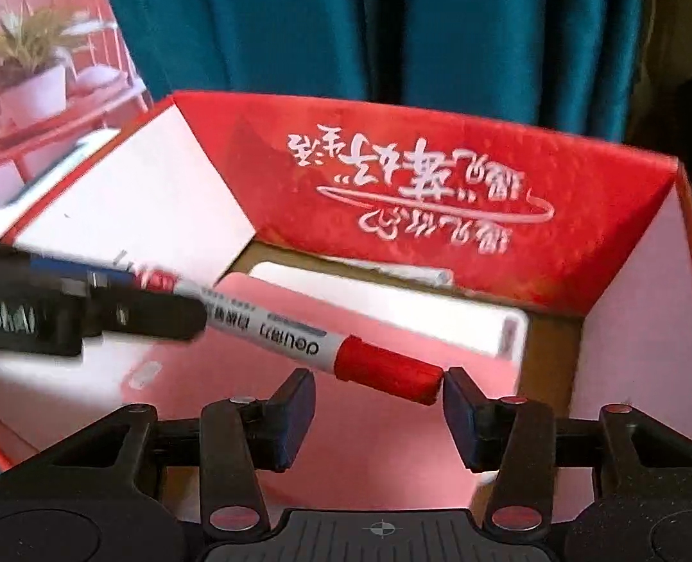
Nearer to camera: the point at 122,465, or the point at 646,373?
the point at 122,465

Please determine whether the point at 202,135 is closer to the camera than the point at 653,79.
yes

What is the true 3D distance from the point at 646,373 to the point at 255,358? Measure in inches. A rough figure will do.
7 inches

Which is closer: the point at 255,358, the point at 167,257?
the point at 255,358

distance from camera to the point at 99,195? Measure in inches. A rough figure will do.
10 inches

